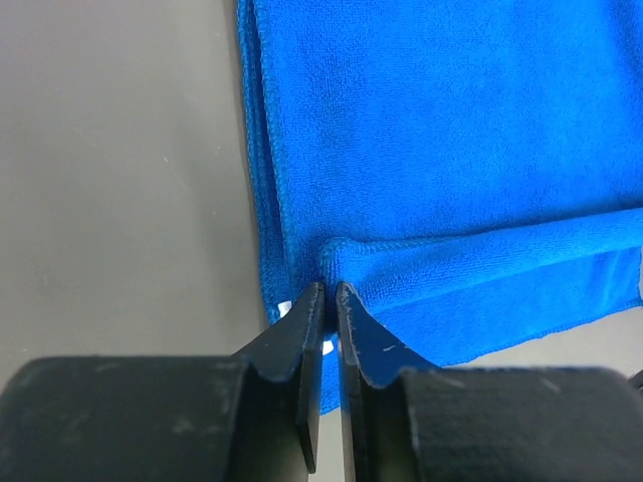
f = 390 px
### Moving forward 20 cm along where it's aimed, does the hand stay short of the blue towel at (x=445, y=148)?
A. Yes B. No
B

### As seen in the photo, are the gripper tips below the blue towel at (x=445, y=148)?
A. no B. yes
B

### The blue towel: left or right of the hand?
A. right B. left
A

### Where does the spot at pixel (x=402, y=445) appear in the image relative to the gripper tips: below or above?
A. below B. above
A

